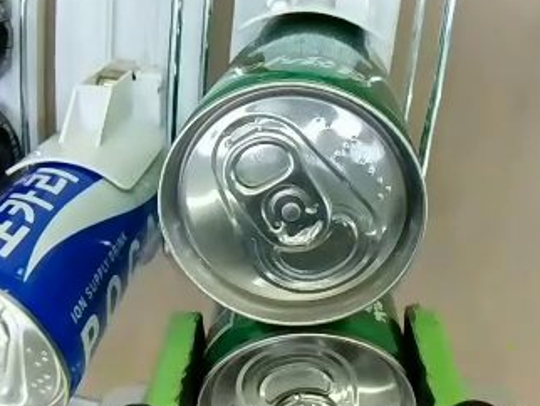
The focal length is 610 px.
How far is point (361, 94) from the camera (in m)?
0.110
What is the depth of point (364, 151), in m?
0.109
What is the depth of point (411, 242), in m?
0.110
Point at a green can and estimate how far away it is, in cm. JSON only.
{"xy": [294, 193], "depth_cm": 10.9}
